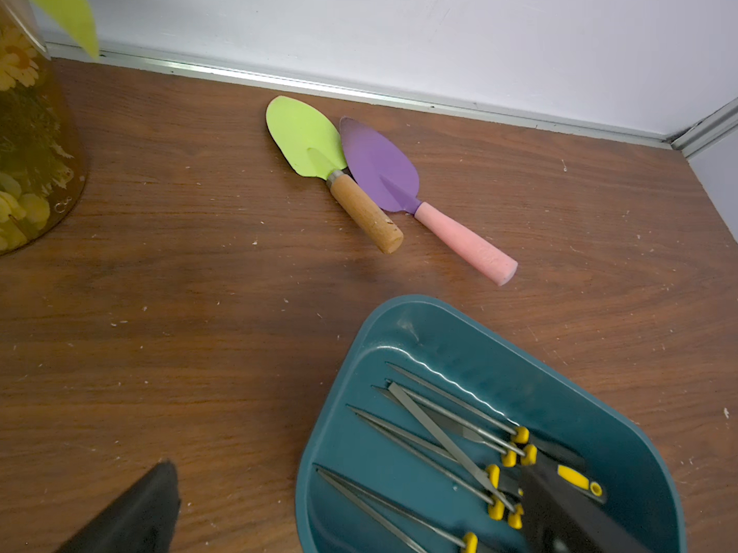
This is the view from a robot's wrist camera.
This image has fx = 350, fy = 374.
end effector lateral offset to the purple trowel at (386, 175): 4 centimeters to the right.
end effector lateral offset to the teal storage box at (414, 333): 5 centimeters to the right.
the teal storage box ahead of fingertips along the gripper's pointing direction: 15 centimeters.
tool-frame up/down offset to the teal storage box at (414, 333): 7 centimeters down.
